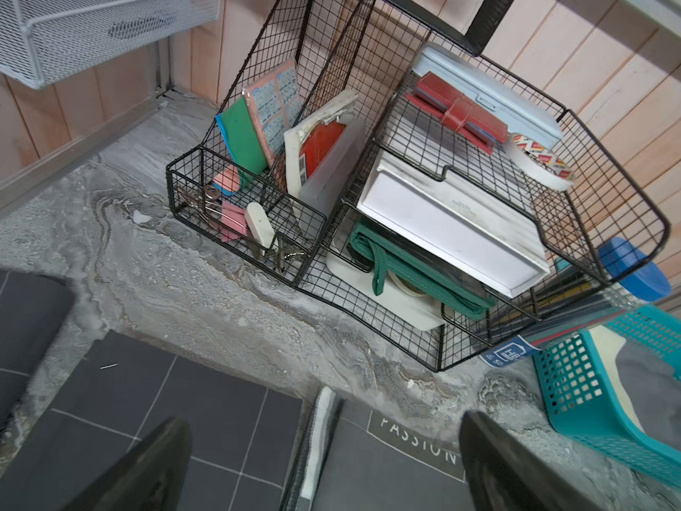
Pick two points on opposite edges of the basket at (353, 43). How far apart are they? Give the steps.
Actual size ≈ 43.5 cm
Edge pixels: (350, 313), (499, 66)
Size in pixels = sqrt((499 - 350)^2 + (313 - 66)^2) = 288 px
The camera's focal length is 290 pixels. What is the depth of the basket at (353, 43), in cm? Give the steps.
Depth = focal length * actual size / size in pixels = 290 * 43.5 / 288 = 43.8 cm
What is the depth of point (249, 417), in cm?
26.0
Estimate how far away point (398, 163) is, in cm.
24.4
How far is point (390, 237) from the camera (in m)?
0.303
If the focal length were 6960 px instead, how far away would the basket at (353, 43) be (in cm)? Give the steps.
Depth = focal length * actual size / size in pixels = 6960 * 43.5 / 288 = 1051.2 cm
